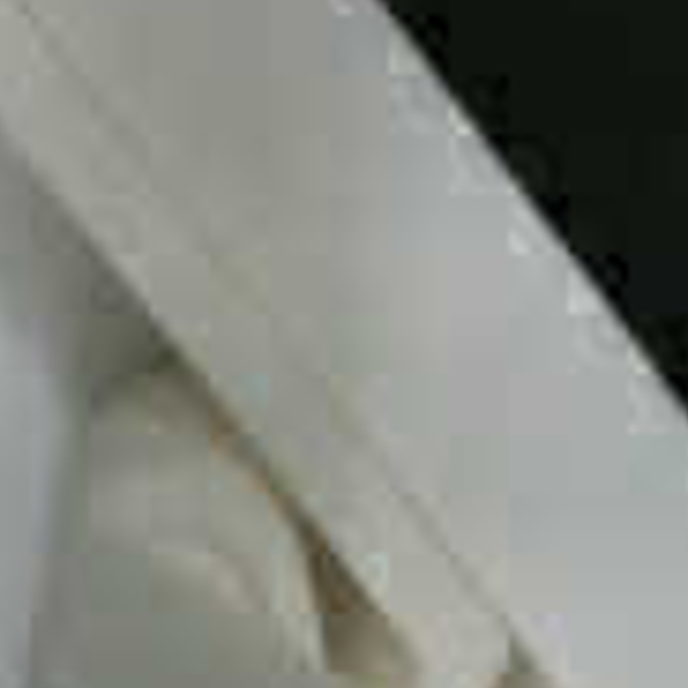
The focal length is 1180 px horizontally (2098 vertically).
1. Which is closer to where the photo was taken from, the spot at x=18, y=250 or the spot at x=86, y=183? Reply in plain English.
The spot at x=86, y=183, by the look of it.
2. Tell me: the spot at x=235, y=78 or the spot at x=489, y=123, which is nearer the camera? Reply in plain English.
The spot at x=235, y=78 is closer.
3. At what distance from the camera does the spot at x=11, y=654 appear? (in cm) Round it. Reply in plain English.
I'd say 15 cm.
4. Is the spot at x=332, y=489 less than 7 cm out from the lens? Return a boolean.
False
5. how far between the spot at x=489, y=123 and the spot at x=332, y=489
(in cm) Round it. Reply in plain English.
Roughly 4 cm in a straight line.
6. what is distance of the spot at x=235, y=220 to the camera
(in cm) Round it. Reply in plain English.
12 cm from the camera.
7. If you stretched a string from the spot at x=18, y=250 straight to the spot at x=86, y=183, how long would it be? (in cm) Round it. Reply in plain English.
Best guess: 3 cm.
